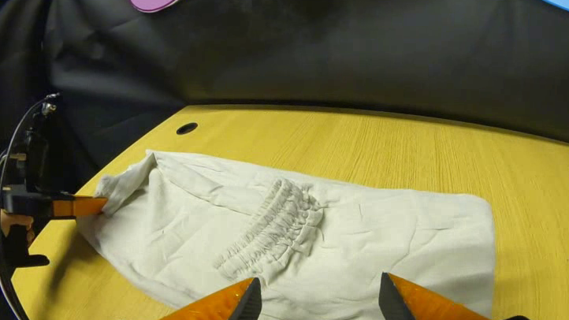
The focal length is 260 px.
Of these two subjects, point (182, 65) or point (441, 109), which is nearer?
point (441, 109)

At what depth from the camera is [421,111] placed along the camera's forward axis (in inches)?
15.16

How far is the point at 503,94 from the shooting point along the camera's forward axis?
0.948 feet

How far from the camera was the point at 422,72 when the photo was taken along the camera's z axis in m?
0.329

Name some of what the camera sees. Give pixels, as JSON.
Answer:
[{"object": "waistband", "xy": [272, 222]}, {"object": "trousers", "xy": [362, 258]}]

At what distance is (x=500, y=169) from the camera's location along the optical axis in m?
0.263

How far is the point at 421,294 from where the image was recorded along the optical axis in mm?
97

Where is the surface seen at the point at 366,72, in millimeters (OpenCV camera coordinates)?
(127, -163, 371)

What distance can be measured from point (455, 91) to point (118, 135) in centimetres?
97.2

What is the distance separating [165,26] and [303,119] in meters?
0.385

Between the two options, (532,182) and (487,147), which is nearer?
(532,182)

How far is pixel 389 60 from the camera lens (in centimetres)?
33.8

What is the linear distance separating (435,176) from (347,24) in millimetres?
283

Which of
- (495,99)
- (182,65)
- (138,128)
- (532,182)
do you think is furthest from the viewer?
(138,128)

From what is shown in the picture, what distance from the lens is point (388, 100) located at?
0.392m

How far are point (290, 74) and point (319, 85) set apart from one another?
57 mm

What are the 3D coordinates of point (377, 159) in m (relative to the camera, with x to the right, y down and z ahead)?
(0.127, -0.002, 0.330)

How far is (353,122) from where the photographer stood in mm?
415
